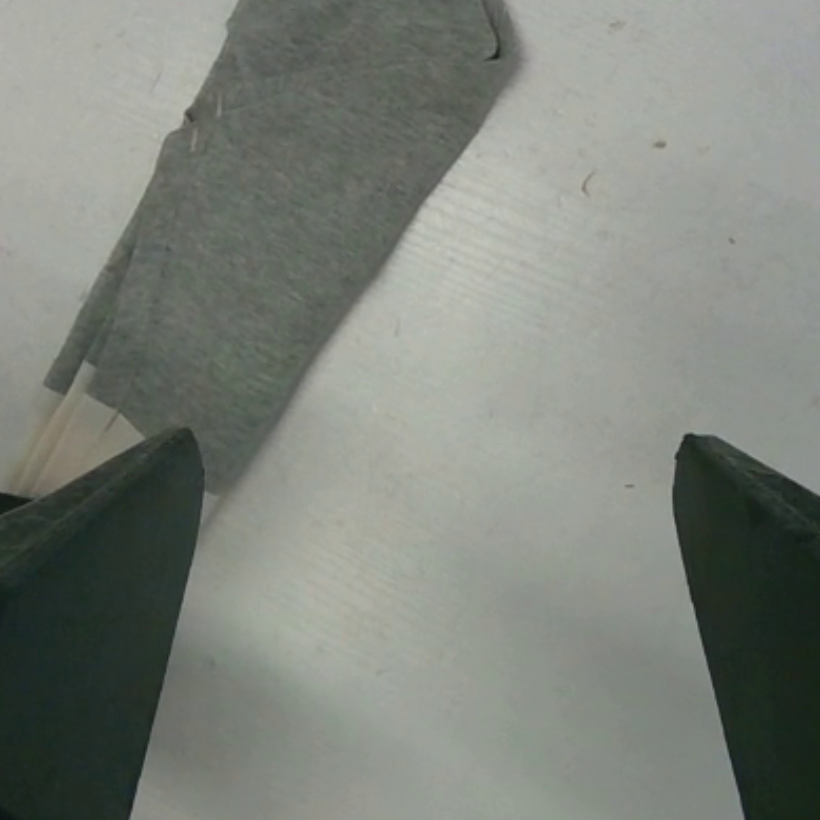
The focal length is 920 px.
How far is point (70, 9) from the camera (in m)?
0.352
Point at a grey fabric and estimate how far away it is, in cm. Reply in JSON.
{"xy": [363, 64], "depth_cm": 33.8}
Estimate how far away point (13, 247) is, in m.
0.351
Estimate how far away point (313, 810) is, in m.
0.332
